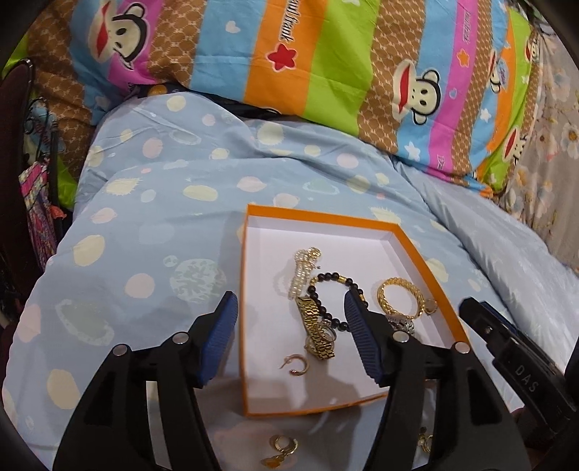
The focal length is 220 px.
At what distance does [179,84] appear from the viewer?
377 mm

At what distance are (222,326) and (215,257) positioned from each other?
0.128 m

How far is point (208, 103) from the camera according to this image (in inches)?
16.07

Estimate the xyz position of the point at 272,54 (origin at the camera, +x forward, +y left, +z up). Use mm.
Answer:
(353, 36, 378)

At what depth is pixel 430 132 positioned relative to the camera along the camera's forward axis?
1.781 ft

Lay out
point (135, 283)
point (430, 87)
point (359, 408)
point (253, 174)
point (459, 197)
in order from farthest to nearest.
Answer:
point (459, 197)
point (430, 87)
point (253, 174)
point (135, 283)
point (359, 408)

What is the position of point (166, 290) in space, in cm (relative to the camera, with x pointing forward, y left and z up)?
(16.7, 10.5, -4.7)

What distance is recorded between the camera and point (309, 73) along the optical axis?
399 millimetres

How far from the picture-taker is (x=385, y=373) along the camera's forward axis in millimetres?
61

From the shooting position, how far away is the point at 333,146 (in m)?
0.450

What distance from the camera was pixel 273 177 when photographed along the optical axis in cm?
36.5

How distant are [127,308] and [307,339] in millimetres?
151

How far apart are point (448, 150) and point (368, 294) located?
688mm

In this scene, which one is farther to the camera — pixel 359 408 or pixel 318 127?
pixel 318 127

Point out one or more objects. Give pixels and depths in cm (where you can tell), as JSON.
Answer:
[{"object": "blue spotted duvet", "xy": [145, 232], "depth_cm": 21.1}, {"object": "orange box", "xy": [414, 252], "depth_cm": 25.0}, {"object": "gold drop earring", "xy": [280, 449]}, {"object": "gold hoop earring", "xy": [295, 366]}]

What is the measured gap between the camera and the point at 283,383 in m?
0.134

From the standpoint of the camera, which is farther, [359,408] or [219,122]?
[219,122]

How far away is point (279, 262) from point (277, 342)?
86 millimetres
